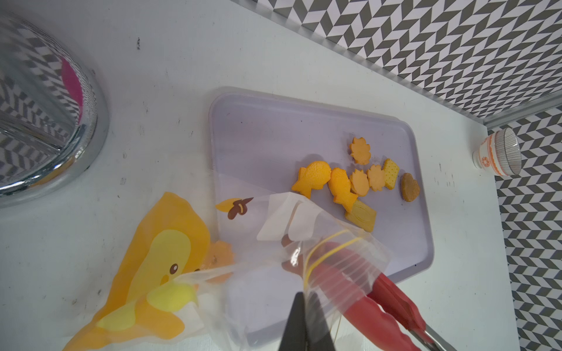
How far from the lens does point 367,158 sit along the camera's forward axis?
1.098 feet

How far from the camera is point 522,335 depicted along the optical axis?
1.823 ft

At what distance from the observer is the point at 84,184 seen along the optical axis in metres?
0.173

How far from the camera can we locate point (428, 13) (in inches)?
12.51

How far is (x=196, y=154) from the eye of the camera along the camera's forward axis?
221mm

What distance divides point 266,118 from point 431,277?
425 millimetres

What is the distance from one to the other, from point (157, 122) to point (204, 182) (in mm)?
76

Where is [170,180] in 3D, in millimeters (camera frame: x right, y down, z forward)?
(-128, -3, 205)

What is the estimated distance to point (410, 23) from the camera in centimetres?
33.3

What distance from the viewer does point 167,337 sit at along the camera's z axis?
0.177 meters

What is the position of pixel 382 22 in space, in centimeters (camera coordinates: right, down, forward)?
(15.0, -25.4, 33.0)

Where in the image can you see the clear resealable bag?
(274, 273)

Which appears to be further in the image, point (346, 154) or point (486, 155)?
point (486, 155)

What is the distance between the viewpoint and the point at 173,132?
213mm

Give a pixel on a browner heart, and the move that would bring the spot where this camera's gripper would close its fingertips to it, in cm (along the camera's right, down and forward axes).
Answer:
(410, 186), offset (22.5, -4.5, 28.2)

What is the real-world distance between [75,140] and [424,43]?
20.52 inches

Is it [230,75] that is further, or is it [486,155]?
[486,155]

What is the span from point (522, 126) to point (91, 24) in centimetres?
98.1

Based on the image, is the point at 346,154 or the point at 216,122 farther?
the point at 346,154
